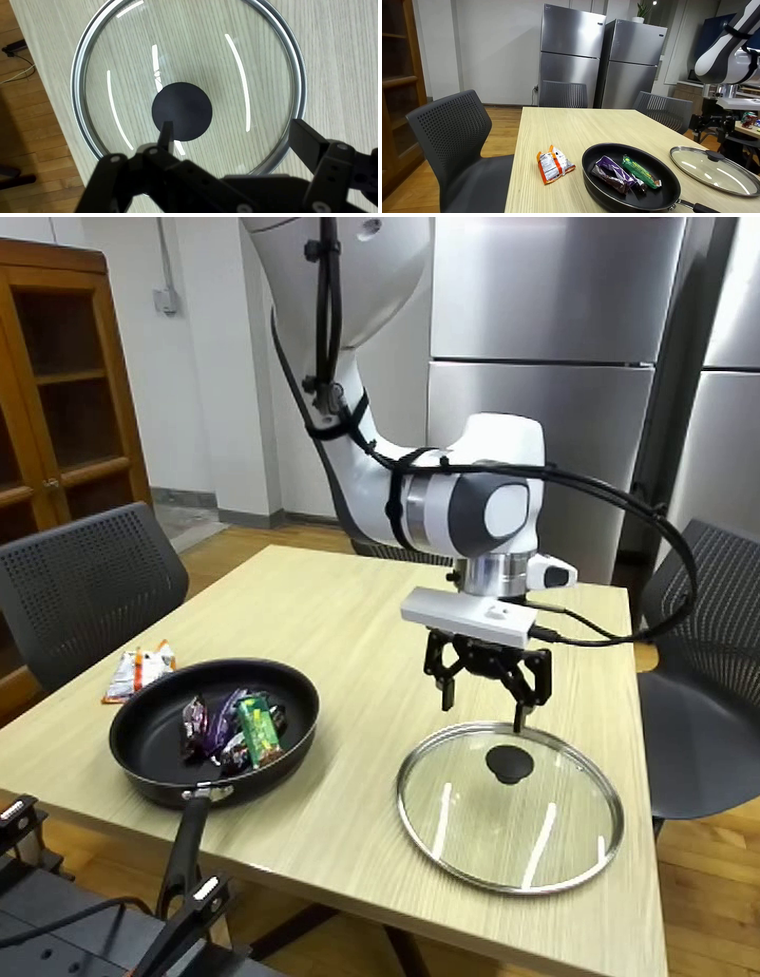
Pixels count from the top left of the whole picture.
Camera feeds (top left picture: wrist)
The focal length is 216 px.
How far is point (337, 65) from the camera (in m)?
0.25
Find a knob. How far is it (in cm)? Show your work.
Position in the image: (182, 111)
Edges: (156, 94), (208, 128)
Size in pixels = √((208 - 156)² + (128 - 94)²) = 62 px
Physical size ≈ 5.8 cm
Depth = focal length × physical size / size in pixels = 216 × 5.8 / 62 = 20.2 cm
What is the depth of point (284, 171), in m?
0.28
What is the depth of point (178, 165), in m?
0.10
